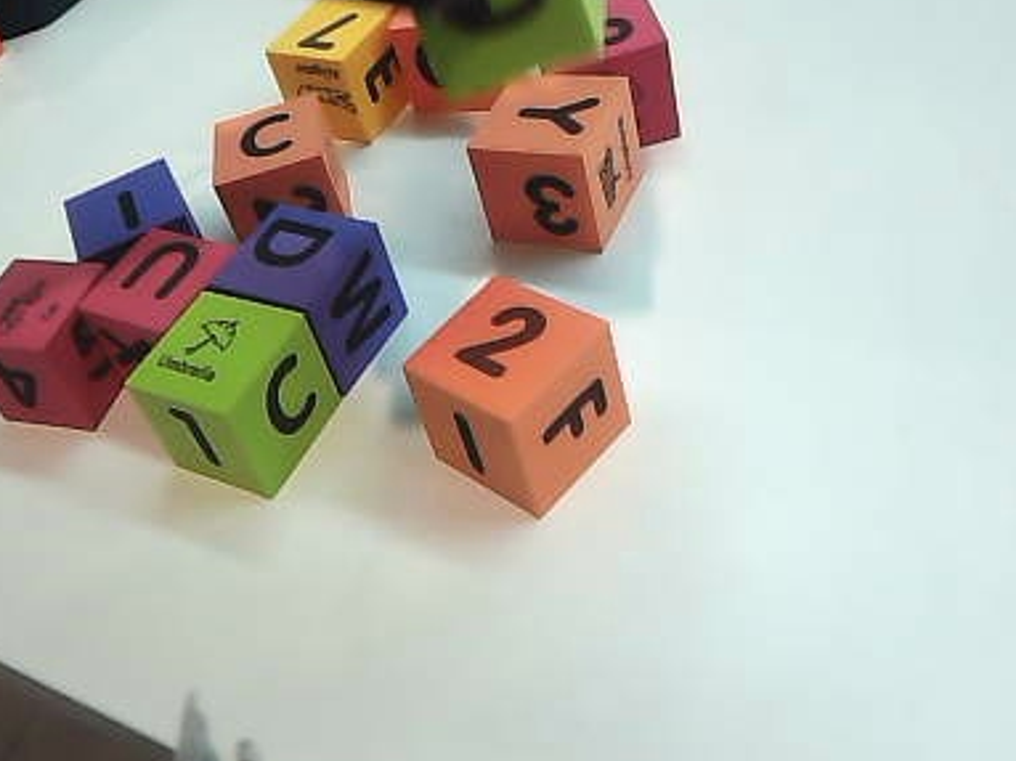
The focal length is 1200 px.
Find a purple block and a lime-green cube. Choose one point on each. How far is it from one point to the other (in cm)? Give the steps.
Purple block: at (317, 263), depth ≈ 45.8 cm
Lime-green cube: at (234, 391), depth ≈ 42.3 cm
Difference across the image ≈ 5.4 cm
Depth difference = 45.8 − 42.3 = 3.5 cm
Straight-line distance = √(difference across the image² + depth difference²) = √(5.4² + 3.5²) = 6.4 cm
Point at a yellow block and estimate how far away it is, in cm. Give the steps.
Pixel: (335, 54)
Edges: (302, 16), (400, 113)
Size in the image = √((400 − 302)² + (113 − 16)²) = 138 px
Actual size ≈ 6.8 cm
Distance = focal length × actual size / size in the image = 1200 × 6.8 / 138 = 59.1 cm
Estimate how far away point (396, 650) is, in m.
0.38
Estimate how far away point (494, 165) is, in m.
0.48
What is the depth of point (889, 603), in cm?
34.6
